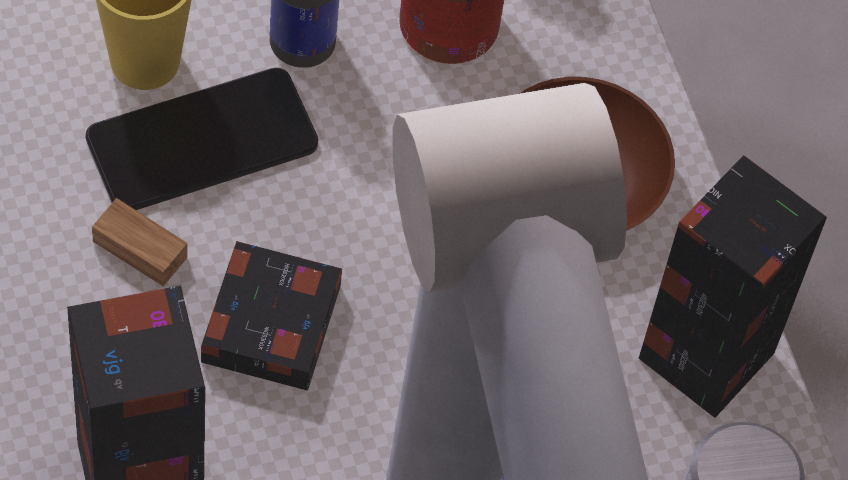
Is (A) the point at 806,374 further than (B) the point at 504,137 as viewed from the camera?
Yes

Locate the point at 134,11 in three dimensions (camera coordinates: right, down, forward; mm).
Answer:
(-208, -164, 2108)

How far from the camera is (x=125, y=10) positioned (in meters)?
2.102

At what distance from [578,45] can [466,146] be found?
2.821 feet

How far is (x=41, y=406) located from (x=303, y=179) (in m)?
0.254

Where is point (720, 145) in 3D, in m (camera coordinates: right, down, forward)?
(0.309, -0.098, 3.052)

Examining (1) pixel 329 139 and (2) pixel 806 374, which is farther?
(2) pixel 806 374

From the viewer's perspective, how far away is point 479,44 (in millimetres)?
2123

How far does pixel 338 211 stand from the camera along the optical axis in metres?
2.073

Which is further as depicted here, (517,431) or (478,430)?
(478,430)

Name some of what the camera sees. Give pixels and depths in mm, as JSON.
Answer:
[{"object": "phone", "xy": [202, 139], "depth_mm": 2084}]

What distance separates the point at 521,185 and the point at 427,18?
80.0 cm

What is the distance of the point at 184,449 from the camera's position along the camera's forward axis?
1848 millimetres

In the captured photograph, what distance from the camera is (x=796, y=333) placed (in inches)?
116.11

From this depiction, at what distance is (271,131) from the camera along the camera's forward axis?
6.862ft

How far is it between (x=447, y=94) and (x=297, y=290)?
0.210 meters

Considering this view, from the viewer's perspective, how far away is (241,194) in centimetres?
207.4

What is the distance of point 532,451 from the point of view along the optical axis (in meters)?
1.283
